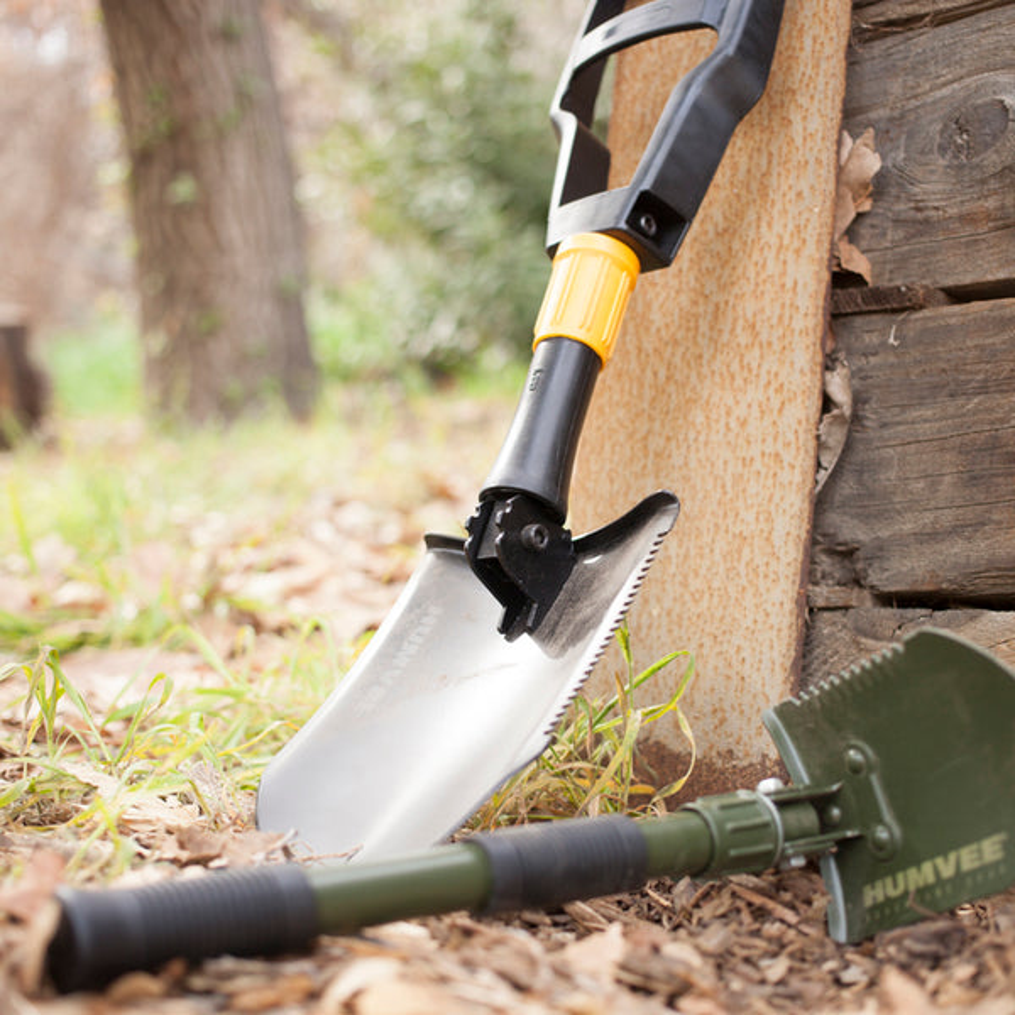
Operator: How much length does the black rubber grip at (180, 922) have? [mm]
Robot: 86 mm
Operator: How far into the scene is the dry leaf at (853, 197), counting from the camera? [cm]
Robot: 70.6 cm
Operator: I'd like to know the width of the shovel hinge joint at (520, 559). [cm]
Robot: 4.4 cm
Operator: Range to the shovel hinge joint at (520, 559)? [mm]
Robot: 660 mm
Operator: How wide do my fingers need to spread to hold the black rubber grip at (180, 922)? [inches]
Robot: 1.0 in
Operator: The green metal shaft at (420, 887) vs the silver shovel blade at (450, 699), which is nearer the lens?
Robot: the green metal shaft
